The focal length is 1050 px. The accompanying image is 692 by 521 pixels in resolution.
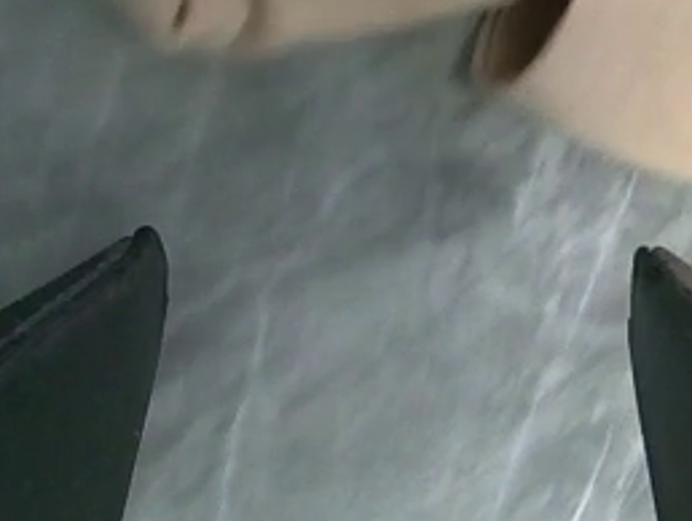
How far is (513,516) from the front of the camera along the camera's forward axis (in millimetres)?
236

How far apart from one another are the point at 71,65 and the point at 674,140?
0.359ft

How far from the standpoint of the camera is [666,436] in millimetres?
126

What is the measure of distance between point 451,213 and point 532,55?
36 mm

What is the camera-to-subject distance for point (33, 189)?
0.146 m

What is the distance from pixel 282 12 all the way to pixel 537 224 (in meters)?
0.085

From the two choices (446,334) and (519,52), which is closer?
(519,52)

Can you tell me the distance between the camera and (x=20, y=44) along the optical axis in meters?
0.137

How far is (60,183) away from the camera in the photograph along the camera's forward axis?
5.84 inches

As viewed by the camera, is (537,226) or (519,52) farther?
(537,226)

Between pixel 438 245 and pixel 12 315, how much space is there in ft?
0.306

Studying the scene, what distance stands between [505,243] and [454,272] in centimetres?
1.3

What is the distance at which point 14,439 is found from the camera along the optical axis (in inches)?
4.05

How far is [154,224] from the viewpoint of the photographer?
0.520 feet

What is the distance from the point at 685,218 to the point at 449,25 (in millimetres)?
87

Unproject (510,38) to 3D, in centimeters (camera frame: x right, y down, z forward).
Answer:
(2.7, -3.7, 17.0)

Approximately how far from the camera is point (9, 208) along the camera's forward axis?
14.6 cm

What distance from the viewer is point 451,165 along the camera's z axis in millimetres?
186

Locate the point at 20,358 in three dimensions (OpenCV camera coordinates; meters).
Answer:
(-0.030, 0.009, 0.103)

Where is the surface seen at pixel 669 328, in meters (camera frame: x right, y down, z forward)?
(0.039, 0.008, 0.125)
